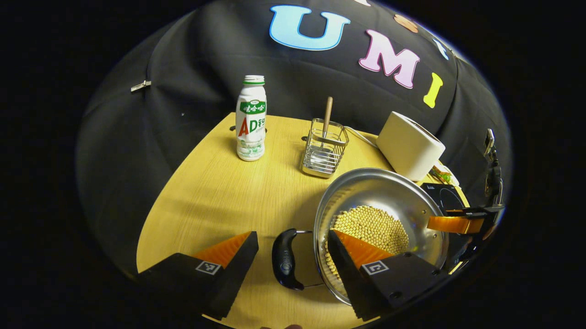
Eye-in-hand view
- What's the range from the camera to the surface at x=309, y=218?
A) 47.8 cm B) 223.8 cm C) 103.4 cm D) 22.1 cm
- D
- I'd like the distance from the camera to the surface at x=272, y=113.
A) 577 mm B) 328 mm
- A
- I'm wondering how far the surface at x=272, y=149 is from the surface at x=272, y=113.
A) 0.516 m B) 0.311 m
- B
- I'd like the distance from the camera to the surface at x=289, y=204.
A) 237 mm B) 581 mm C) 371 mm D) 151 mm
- A
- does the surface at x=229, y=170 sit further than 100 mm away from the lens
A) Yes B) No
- A
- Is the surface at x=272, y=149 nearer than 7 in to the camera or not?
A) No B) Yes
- A
